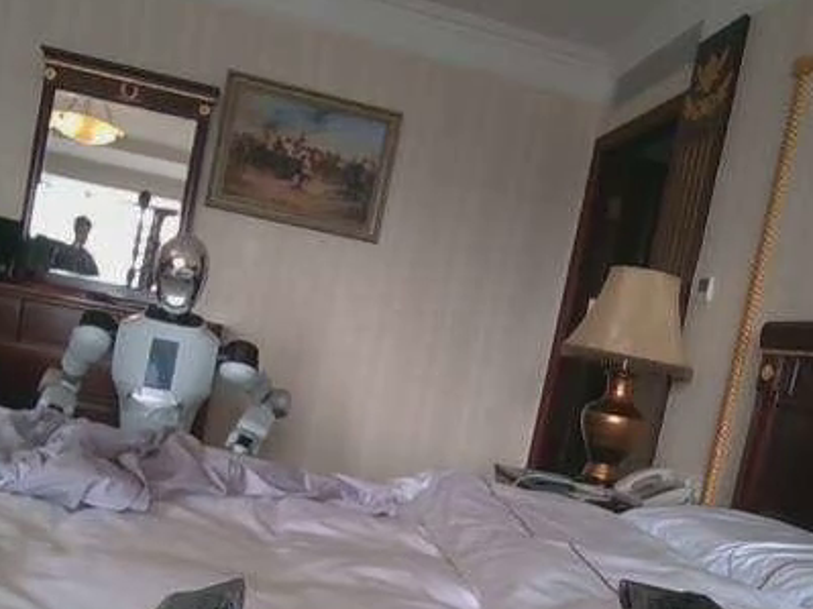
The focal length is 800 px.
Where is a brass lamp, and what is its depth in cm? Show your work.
Pixel: (630, 330)
Edge pixels: (616, 267), (634, 450)
Size in the image = √((634 − 616)² + (450 − 267)²) = 184 px
Real size ≈ 60.6 cm
Depth = focal length × real size / size in the image = 800 × 60.6 / 184 = 263.5 cm
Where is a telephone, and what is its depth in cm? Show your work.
Pixel: (653, 487)
Edge pixels: (614, 486), (693, 486)
Size in the image = 693 − 614 = 79 px
Real size ≈ 22.8 cm
Depth = focal length × real size / size in the image = 800 × 22.8 / 79 = 230.9 cm
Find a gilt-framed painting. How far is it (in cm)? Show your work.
Pixel: (304, 157)
Edge pixels: (219, 138), (390, 176)
Size in the image = √((390 − 219)² + (176 − 138)²) = 175 px
Real size ≈ 79.4 cm
Depth = focal length × real size / size in the image = 800 × 79.4 / 175 = 363.0 cm
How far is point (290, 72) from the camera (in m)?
3.61
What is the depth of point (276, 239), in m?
3.69
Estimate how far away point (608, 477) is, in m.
2.64
